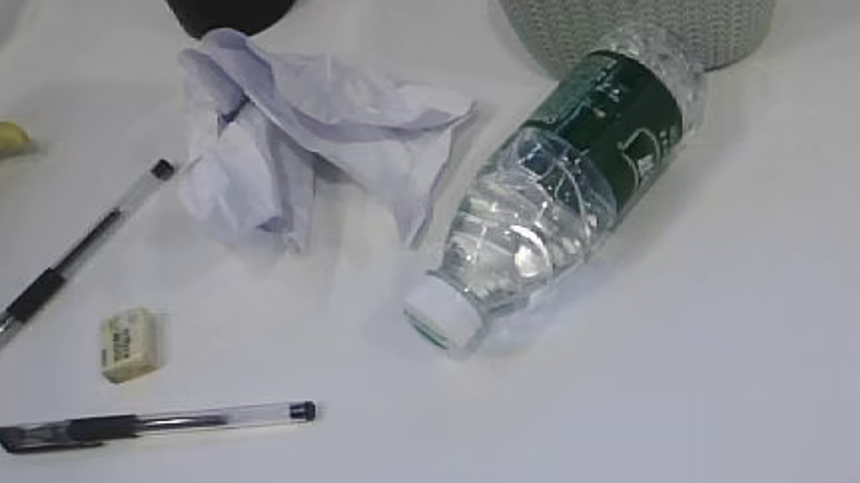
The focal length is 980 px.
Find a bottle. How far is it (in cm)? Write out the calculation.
Pixel: (587, 154)
Endpoints: (426, 335), (682, 47)
Span in pixels = √((682 − 426)² + (335 − 47)²) = 385 px
Actual span ≈ 17.6 cm
Distance = focal length × actual span / span in pixels = 980 × 17.6 / 385 = 44.8 cm
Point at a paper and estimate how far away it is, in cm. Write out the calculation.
Pixel: (264, 110)
Endpoints: (187, 124), (432, 190)
Span in pixels = √((432 − 187)² + (190 − 124)²) = 254 px
Actual span ≈ 11.9 cm
Distance = focal length × actual span / span in pixels = 980 × 11.9 / 254 = 45.9 cm
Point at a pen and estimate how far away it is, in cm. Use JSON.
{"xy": [50, 280], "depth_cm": 49.9}
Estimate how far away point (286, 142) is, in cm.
47.7
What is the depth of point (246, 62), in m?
0.459
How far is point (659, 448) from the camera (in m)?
0.389
